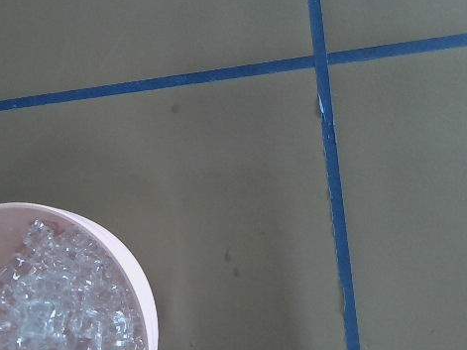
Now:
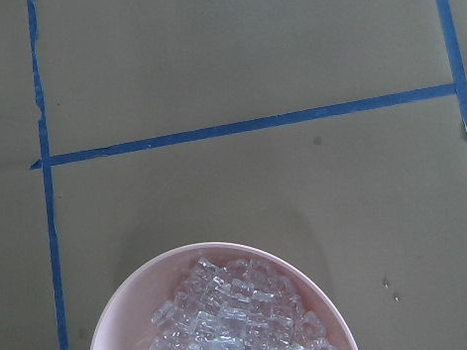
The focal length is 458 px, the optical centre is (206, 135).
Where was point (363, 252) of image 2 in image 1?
[208, 225]
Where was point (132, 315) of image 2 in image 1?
out of view
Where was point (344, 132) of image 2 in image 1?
[201, 101]
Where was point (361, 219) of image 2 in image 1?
[209, 192]
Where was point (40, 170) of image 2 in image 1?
out of view
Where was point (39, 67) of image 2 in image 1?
out of view
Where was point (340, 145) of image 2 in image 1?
[196, 114]
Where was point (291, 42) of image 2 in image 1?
[157, 5]
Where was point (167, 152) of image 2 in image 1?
[30, 113]
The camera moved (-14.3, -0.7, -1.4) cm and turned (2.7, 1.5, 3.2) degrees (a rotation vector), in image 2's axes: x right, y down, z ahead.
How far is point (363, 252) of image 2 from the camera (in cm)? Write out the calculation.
In image 1: (208, 225)
Lens distortion: small
Without the rotation = (208, 225) rotated by (-2.7, -1.5, -3.2) degrees = (202, 248)
Disparity in x = 202 - 363 = -161 px
Pixels from centre = 202 - 206 = -4 px
Depth = (focal length * move right - pixels from centre * move ahead) / disparity = (458 * (-14.3) - (-4) * (-1.4)) / (-161) = (-6549.4 - 5.6) / (-161) = -6555 / (-161) = 40.7 cm
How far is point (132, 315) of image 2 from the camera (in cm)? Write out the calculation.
In image 1: out of view, so can't triangulate
Estimated depth: about 38.1 cm
